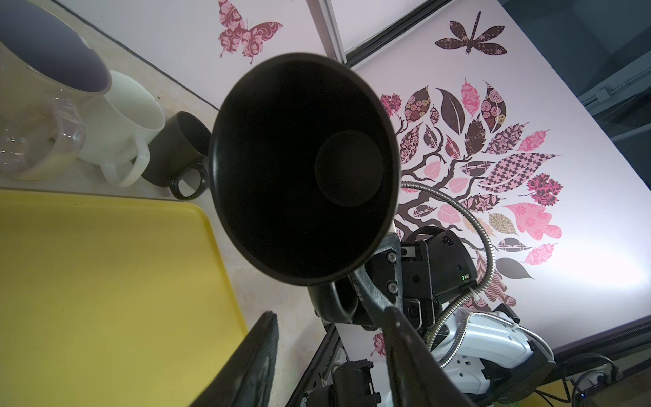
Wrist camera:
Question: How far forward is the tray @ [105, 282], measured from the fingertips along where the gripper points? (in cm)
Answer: Roughly 12.7 cm ahead of the tips.

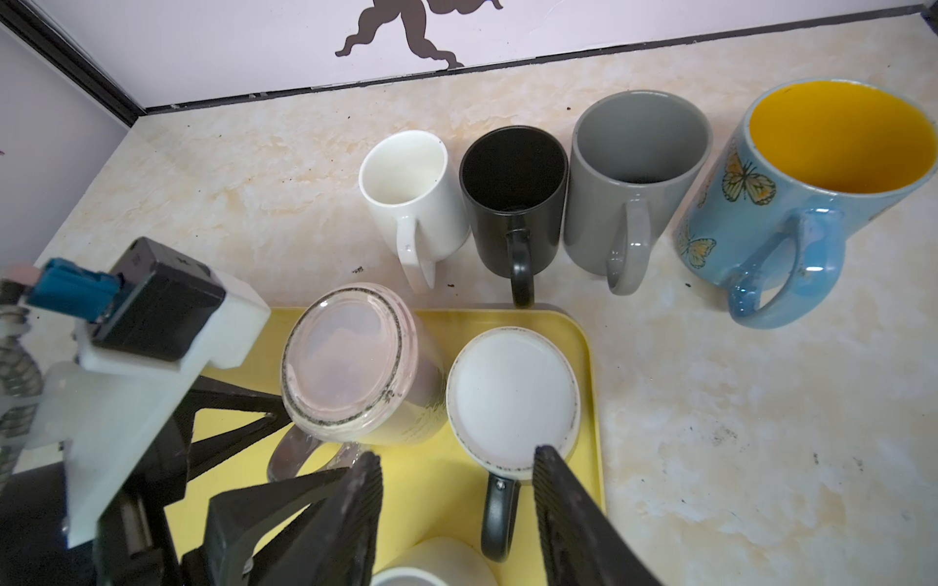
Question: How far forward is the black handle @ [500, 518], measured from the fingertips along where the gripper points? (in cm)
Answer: Roughly 4.4 cm ahead of the tips.

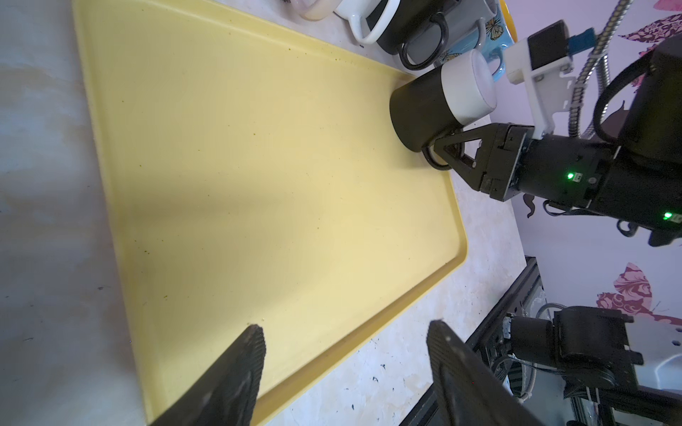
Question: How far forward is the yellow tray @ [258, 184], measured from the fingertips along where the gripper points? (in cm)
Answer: Roughly 10.9 cm ahead of the tips.

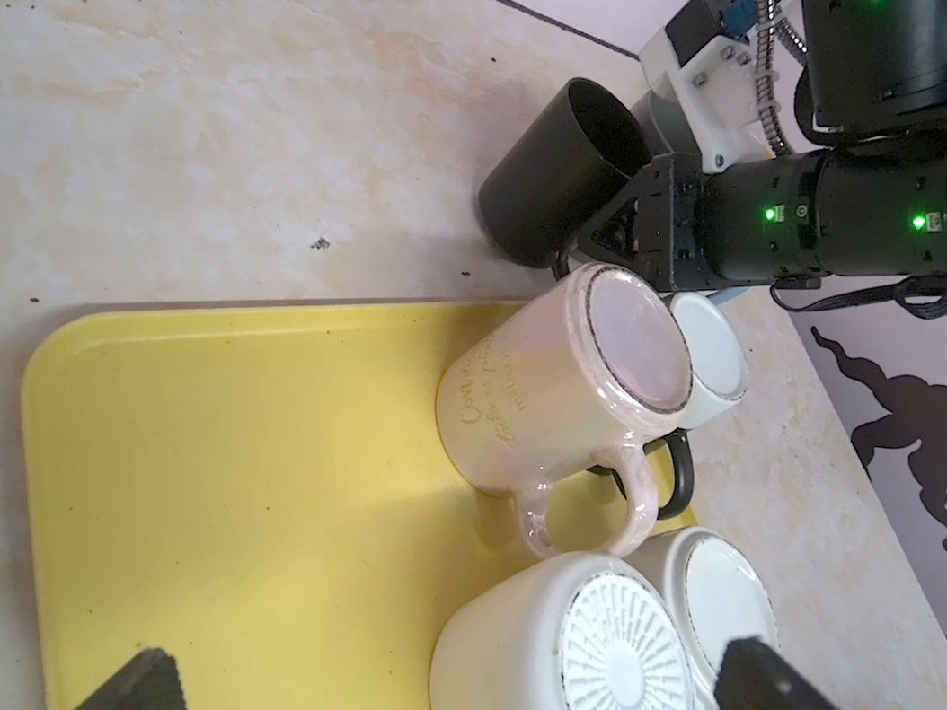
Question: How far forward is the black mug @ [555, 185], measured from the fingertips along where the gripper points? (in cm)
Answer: Roughly 33.0 cm ahead of the tips.

